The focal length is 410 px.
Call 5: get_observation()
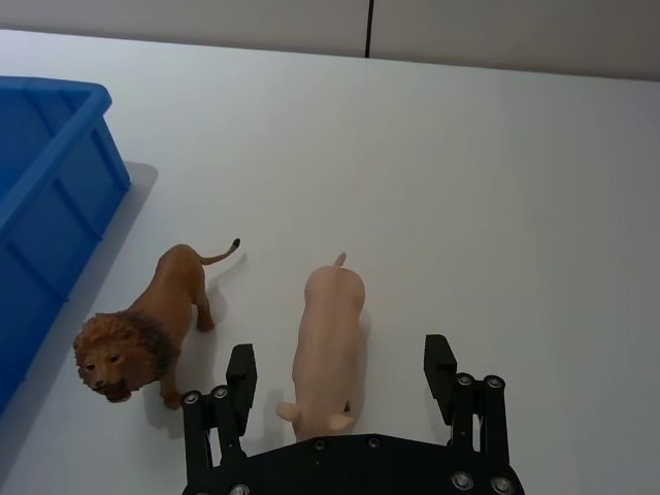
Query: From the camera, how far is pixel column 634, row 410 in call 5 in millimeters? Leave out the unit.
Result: 203
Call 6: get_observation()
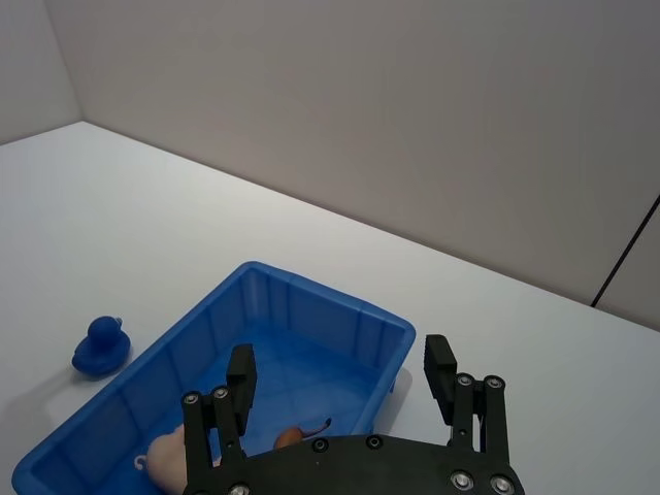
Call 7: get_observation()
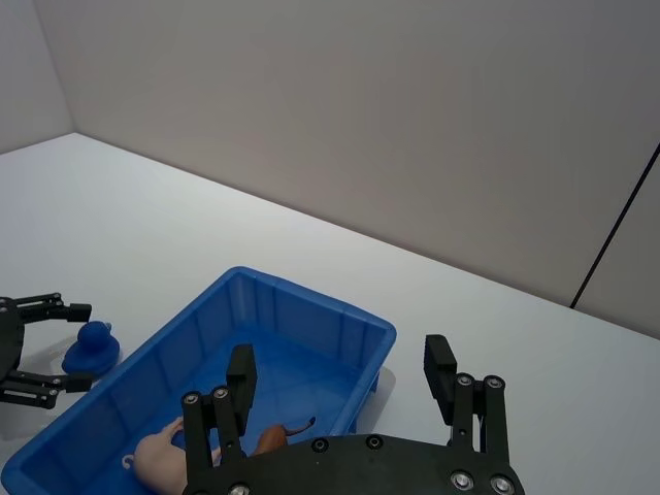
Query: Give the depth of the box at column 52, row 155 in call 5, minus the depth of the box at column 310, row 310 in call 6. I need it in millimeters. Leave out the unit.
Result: -175
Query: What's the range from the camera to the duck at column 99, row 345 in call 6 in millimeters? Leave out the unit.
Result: 364
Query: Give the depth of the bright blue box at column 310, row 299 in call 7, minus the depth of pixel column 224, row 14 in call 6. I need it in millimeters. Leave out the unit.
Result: -156
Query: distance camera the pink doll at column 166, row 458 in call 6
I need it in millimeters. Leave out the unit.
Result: 289
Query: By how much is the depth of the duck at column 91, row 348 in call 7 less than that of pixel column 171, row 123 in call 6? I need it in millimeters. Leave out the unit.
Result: 329
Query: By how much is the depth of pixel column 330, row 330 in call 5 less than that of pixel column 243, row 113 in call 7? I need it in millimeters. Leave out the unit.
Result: 429
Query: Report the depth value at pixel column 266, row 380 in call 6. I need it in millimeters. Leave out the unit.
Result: 373
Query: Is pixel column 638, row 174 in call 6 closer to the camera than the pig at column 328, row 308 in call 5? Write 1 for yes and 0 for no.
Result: 0
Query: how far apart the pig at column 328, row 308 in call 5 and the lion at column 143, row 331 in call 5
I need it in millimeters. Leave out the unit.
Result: 76
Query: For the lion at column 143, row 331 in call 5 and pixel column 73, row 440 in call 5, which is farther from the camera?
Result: pixel column 73, row 440 in call 5
